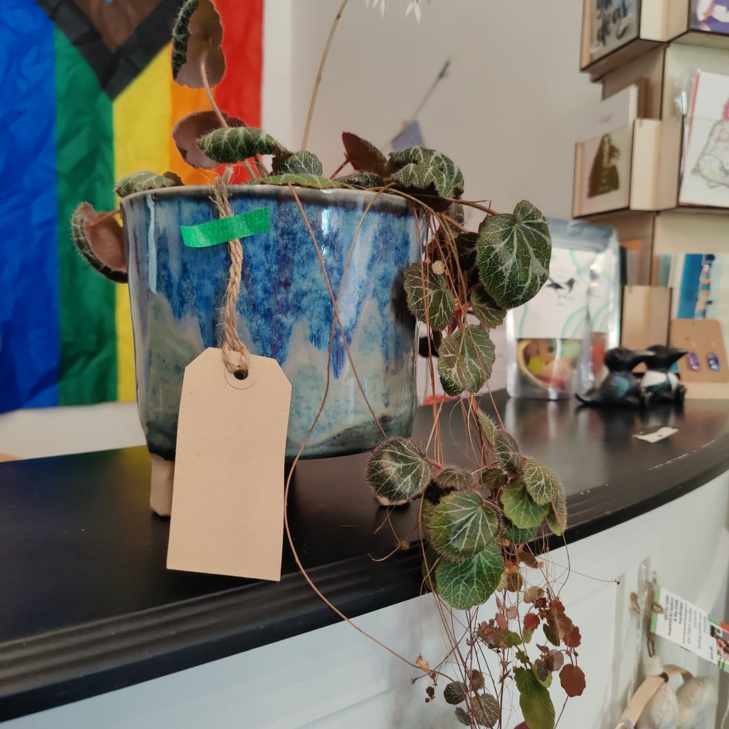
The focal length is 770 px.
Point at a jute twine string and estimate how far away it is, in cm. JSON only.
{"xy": [232, 289], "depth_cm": 33.4}
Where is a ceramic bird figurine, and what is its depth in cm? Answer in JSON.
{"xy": [618, 380], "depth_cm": 71.6}
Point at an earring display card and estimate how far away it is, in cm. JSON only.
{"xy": [645, 316], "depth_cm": 85.4}
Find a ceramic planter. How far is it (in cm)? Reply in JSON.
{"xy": [278, 307], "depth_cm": 34.4}
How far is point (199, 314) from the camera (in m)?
0.345
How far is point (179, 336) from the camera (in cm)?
34.9
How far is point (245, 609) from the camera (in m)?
0.311
